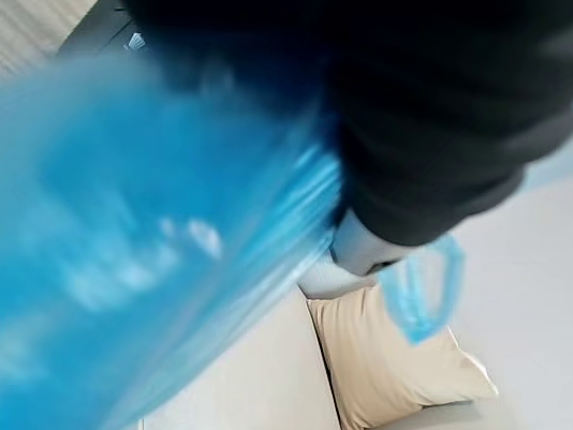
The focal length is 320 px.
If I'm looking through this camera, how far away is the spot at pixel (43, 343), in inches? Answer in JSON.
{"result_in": 3.6}
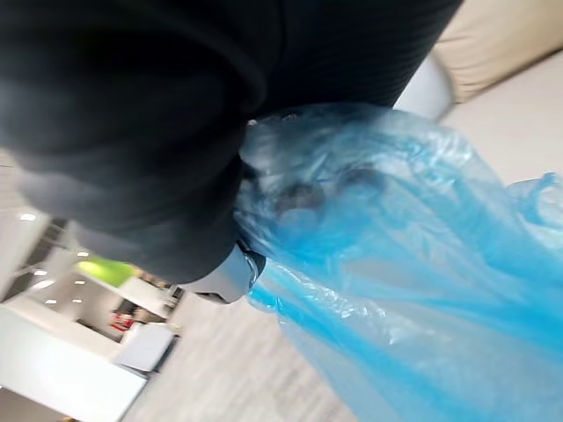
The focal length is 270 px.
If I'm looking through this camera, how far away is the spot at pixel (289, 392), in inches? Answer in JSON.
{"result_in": 43.3}
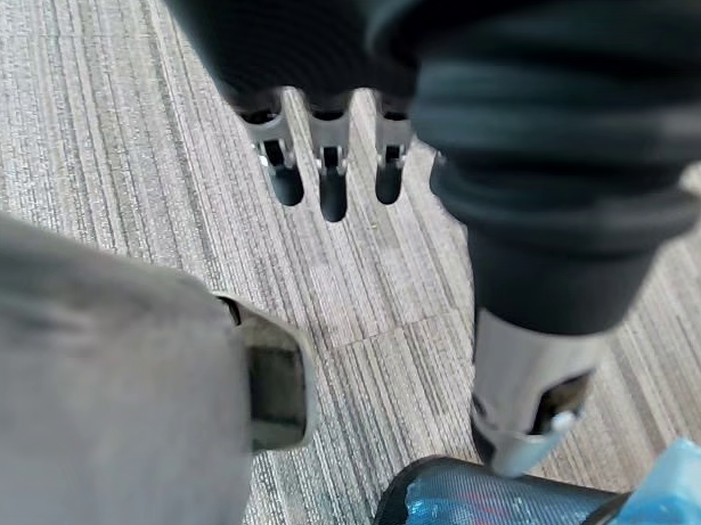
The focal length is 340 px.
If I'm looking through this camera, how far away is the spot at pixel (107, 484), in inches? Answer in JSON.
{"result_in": 4.1}
